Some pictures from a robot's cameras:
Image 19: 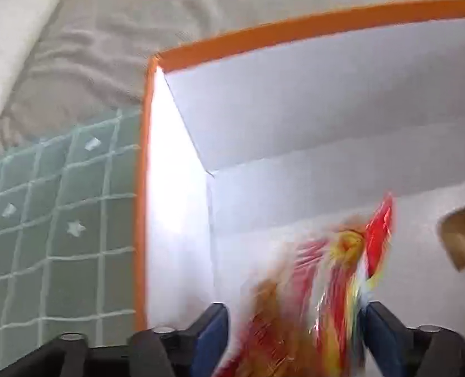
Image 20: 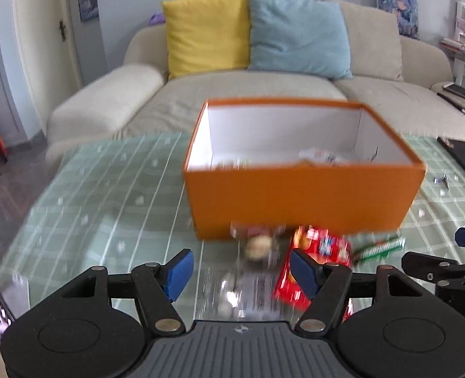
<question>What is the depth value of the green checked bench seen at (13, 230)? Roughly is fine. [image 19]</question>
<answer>Looks like 340 mm.</answer>
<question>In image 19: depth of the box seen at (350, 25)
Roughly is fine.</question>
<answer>That's 223 mm.</answer>
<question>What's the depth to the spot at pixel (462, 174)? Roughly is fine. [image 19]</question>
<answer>259 mm or so.</answer>
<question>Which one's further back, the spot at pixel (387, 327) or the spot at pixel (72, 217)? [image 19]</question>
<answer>That would be the spot at pixel (72, 217).</answer>
